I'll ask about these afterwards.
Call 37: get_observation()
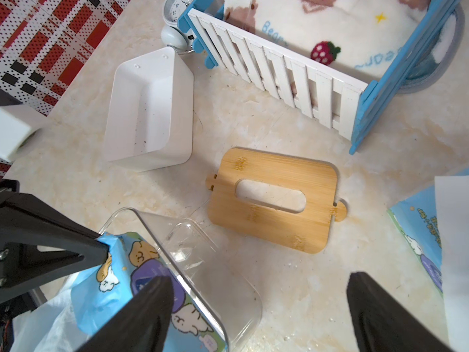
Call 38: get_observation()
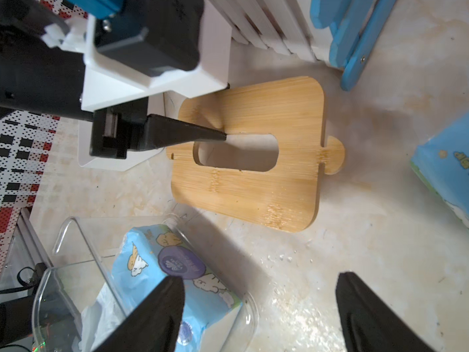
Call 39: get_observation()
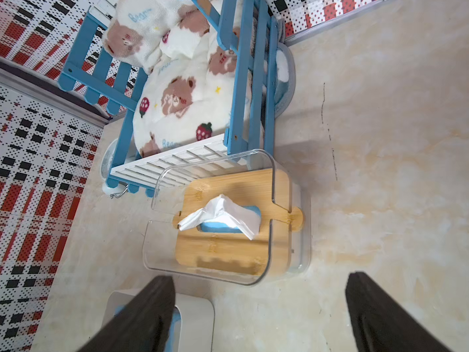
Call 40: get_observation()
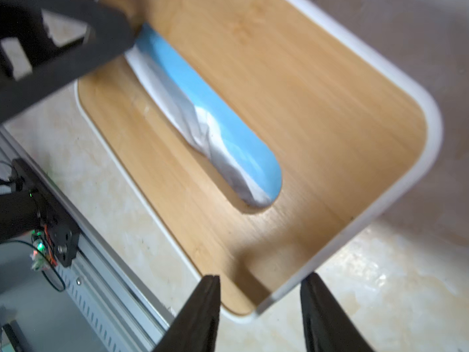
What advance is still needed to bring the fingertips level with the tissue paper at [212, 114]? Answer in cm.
4.4 centimeters
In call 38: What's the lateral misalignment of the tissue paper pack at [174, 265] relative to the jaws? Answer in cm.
left by 8.3 centimeters
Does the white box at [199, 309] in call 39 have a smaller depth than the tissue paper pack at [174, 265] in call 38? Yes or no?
no
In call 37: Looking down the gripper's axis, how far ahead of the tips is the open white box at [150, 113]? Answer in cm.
35.7 centimeters
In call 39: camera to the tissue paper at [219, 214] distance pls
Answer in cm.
24.5 centimeters
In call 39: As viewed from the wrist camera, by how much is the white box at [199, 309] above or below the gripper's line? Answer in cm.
down by 21.2 centimeters
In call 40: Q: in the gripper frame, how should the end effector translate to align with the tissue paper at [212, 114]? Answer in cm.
left by 2.3 centimeters and up by 6.0 centimeters
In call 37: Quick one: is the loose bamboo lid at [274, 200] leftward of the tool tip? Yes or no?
no
